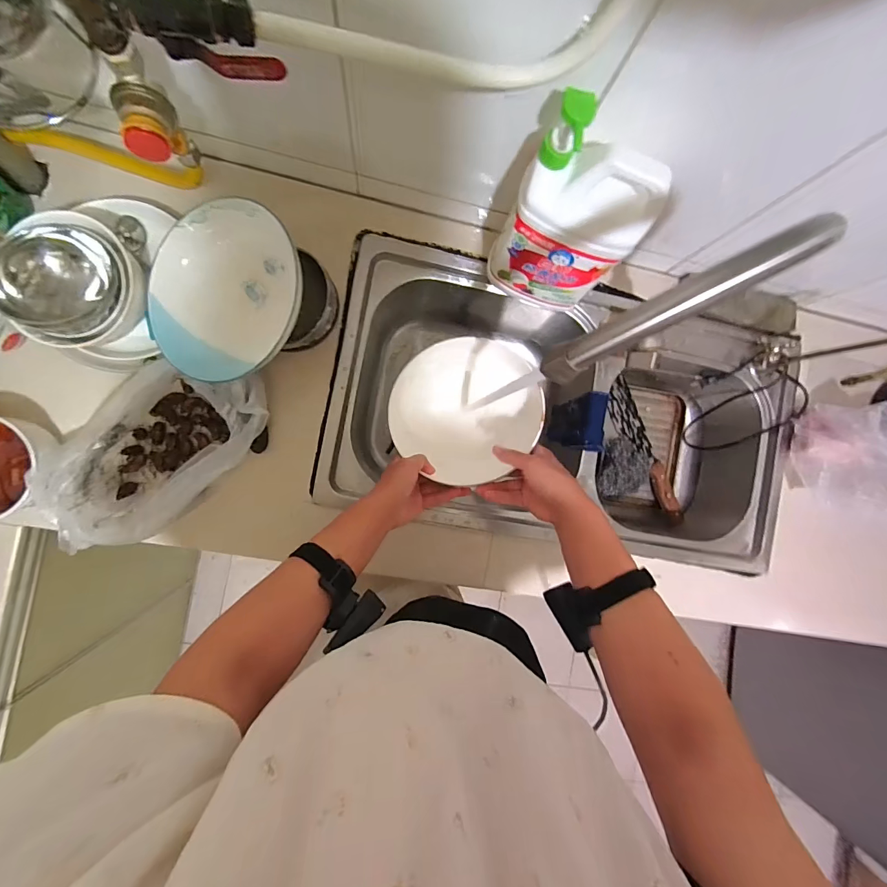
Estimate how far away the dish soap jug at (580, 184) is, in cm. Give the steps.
Opposite edges: (594, 92), (500, 290)
True size ≈ 25.3 cm
Apparent size = √((594 - 500)² + (290 - 92)²) = 219 px
Focal length ≈ 400 px
Distance from the camera = focal length × true size / apparent size = 400 × 25.3 / 219 = 46.2 cm
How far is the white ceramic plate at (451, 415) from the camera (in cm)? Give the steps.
Opposite edges: (388, 409), (546, 409)
True size ≈ 22.7 cm
Apparent size = 546 - 388 = 158 px
Distance from the camera = focal length × true size / apparent size = 400 × 22.7 / 158 = 57.5 cm
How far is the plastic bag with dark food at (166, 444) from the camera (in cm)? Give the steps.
Opposite edges: (64, 548), (258, 374)
True size ≈ 32.7 cm
Apparent size = √((258 - 64)² + (548 - 374)²) = 261 px
Distance from the camera = focal length × true size / apparent size = 400 × 32.7 / 261 = 50.1 cm
